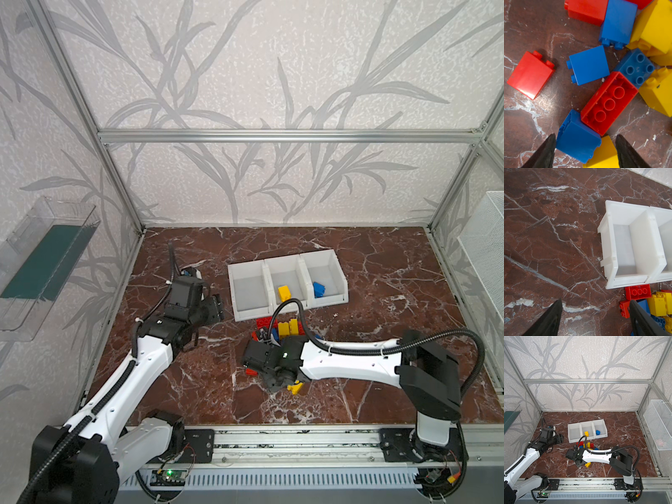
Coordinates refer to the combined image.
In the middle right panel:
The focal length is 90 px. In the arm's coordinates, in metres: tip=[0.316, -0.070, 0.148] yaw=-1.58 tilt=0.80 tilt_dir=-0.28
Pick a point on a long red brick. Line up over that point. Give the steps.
Long red brick: pixel (638, 291)
Spot straight below the gripper: (578, 292)
Error right in the image: about 0.155 m
Error up in the image: about -0.003 m
Image right, in the arm's axes = (cos(yaw), sin(yaw)) = (cos(-1.58), sin(-1.58)) = (-0.009, -1.000)
Image up, in the arm's axes = (-sin(yaw), cos(yaw)) = (1.000, -0.009)
Move = error right * image right + error up * image up = 0.155 * (-0.009, -1.000) + (-0.003) * (1.000, -0.009) = (-0.004, -0.155) m
New position = tip + move = (0.316, -0.070) + (-0.004, -0.155) = (0.312, -0.225) m
Length of the move = sqrt((-0.004)^2 + (-0.155)^2) = 0.155 m
Already lined up (within 0.02 m)? 0.155 >= 0.02, so no
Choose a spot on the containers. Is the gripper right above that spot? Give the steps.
Containers: pixel (609, 249)
Spot straight below the gripper: (578, 292)
Error right in the image: about 0.053 m
Error up in the image: about 0.081 m
Image right, in the arm's axes = (cos(yaw), sin(yaw)) = (cos(-1.58), sin(-1.58)) = (-0.009, -1.000)
Image up, in the arm's axes = (-sin(yaw), cos(yaw)) = (1.000, -0.009)
Move = error right * image right + error up * image up = 0.053 * (-0.009, -1.000) + 0.081 * (1.000, -0.009) = (0.081, -0.054) m
New position = tip + move = (0.316, -0.070) + (0.081, -0.054) = (0.397, -0.124) m
Length of the move = sqrt(0.081^2 + (-0.054)^2) = 0.097 m
Lined up (within 0.02 m)? 0.097 >= 0.02, so no
